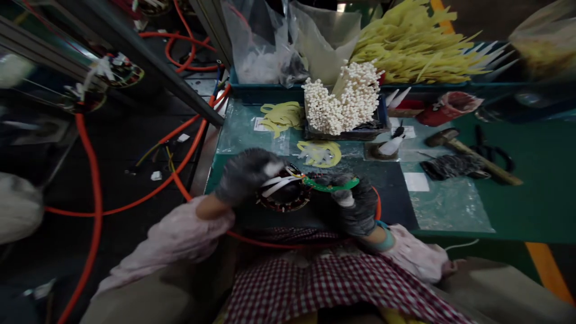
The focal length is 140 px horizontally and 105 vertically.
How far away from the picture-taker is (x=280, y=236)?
0.383 metres

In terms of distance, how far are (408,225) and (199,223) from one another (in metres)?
0.431

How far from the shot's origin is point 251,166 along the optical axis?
198 mm

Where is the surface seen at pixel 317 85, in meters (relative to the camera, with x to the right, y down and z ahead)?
(0.061, -0.197, 0.272)

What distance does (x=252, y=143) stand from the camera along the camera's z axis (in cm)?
40.2

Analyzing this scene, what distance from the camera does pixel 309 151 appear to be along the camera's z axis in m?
0.383

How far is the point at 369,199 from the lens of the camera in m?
0.206

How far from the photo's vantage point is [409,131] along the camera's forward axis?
0.394 metres

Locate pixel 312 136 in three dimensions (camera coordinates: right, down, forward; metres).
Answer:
(0.072, -0.096, 0.384)

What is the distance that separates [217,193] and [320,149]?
281 mm

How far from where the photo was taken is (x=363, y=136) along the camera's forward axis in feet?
1.219

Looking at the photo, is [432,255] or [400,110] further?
[400,110]

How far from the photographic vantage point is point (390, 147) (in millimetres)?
345

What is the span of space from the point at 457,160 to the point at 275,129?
0.459 meters

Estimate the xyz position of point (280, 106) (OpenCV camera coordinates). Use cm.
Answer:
(-1.5, -22.7, 42.8)

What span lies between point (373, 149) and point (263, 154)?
0.317 m

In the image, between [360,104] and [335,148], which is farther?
[335,148]

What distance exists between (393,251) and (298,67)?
500mm

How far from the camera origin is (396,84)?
0.335 m

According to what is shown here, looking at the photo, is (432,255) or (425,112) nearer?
(432,255)

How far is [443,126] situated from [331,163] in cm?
36.0
